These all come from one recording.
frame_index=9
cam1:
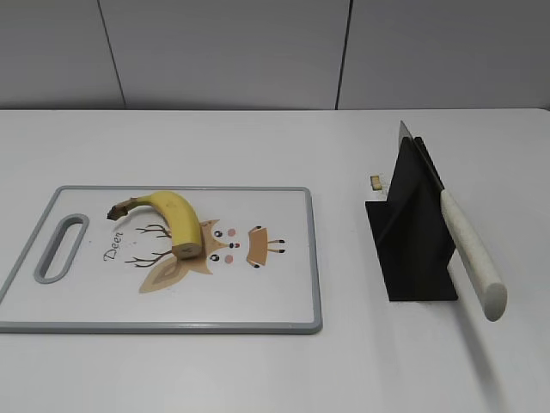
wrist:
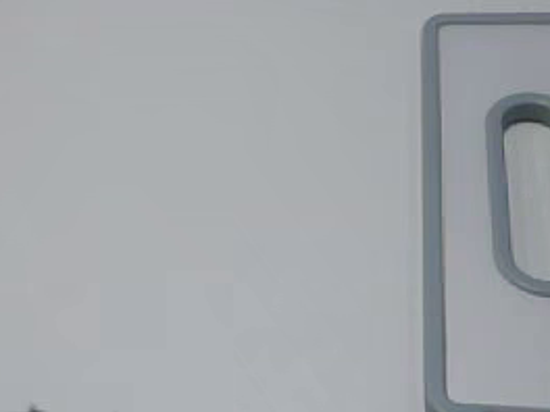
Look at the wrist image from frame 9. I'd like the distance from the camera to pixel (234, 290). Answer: Close to 42 centimetres.
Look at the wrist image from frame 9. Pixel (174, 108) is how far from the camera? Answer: Maybe 49 centimetres.
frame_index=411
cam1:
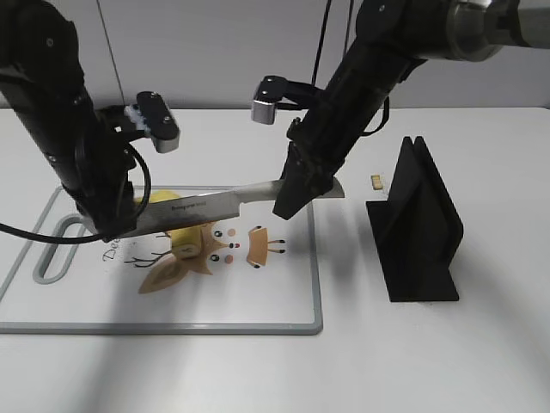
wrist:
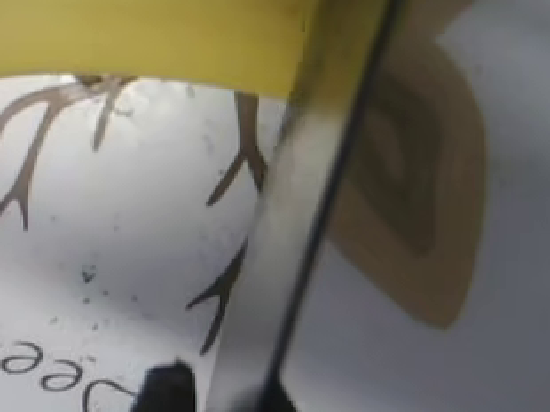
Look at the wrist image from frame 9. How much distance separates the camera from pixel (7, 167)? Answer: Estimated at 48 centimetres.
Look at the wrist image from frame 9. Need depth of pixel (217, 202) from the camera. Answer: It's roughly 45 centimetres from the lens.
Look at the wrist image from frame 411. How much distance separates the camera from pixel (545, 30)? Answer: Approximately 18 centimetres.
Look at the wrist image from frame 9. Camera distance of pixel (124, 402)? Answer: Estimated at 39 centimetres.
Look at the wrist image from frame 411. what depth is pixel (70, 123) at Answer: It's roughly 18 centimetres from the lens.
